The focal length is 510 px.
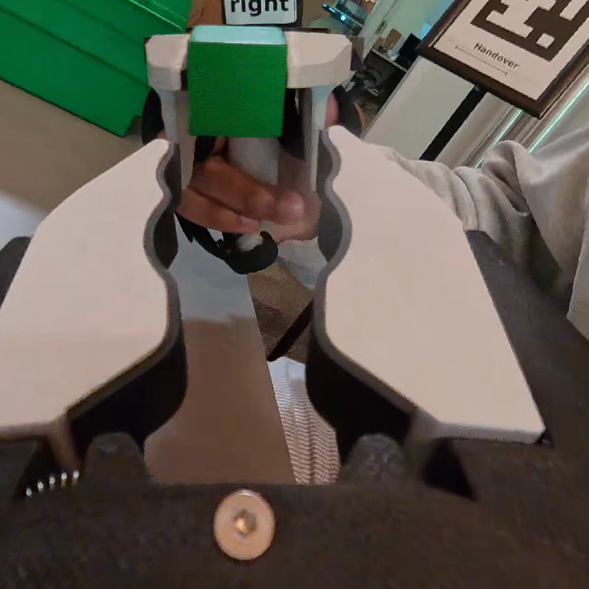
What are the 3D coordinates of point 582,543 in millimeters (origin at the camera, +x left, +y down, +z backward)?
(-29, 24, -62)

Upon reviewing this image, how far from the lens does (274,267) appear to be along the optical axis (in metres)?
1.94

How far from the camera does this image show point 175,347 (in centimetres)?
7.6

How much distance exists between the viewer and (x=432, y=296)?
0.08 meters

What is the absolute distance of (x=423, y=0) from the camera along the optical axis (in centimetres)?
416.6

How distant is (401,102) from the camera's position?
3.12 meters

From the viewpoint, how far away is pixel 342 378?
75 mm

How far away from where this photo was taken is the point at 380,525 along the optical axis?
0.188 ft

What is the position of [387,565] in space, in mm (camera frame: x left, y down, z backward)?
(-8, 24, -55)

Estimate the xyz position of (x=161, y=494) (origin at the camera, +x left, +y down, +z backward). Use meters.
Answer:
(0.014, 0.019, -0.058)

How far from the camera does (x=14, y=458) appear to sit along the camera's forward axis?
0.06 meters

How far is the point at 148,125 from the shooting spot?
0.735 feet
